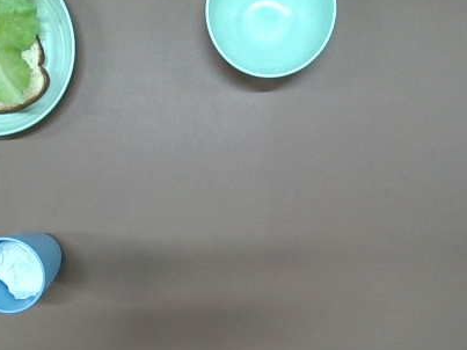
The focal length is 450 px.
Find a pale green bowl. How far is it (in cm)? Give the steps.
Location: (271, 2)
Endpoints: (205, 12), (335, 12)
Size in the image = 335 - 205 = 130 px
Real size: about 13.5 cm
Depth = focal length * real size / size in the image = 450 * 13.5 / 130 = 46.7 cm
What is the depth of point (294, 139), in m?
0.54
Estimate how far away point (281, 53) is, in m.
0.50
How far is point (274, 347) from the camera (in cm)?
57.8
